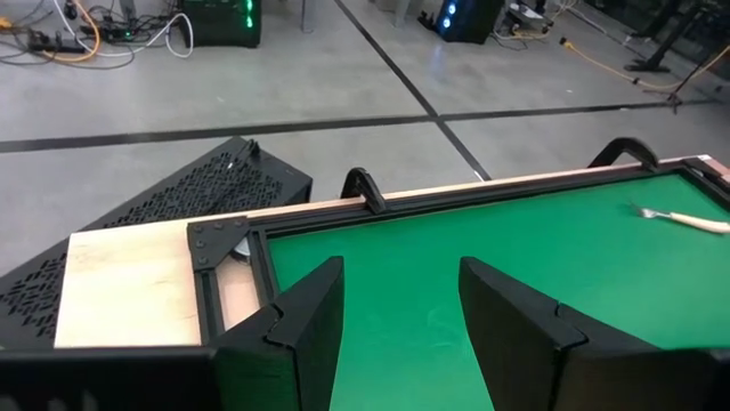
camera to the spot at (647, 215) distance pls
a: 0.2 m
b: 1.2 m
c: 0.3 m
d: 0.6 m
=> d
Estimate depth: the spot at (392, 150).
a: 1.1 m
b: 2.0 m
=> b
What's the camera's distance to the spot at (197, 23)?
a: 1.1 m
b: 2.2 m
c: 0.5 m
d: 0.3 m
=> b
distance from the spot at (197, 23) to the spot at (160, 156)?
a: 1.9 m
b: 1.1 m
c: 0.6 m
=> b
